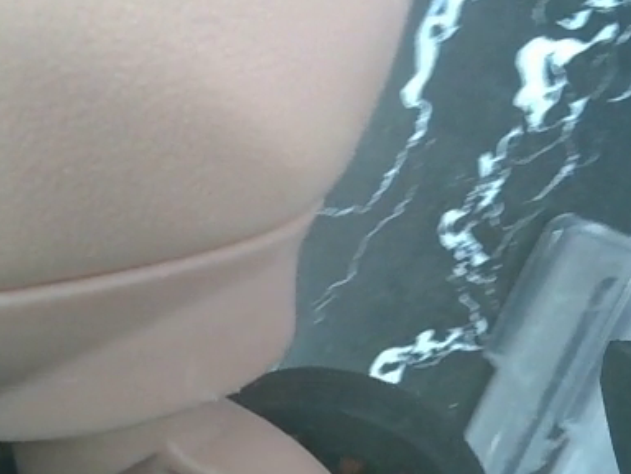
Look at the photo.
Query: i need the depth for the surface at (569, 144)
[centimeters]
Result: 31.6
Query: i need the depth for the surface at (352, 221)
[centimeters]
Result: 30.1
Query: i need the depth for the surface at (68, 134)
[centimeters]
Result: 6.2
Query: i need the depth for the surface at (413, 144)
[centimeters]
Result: 29.8
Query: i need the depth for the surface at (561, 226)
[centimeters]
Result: 32.1
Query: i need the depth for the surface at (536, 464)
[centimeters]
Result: 28.8
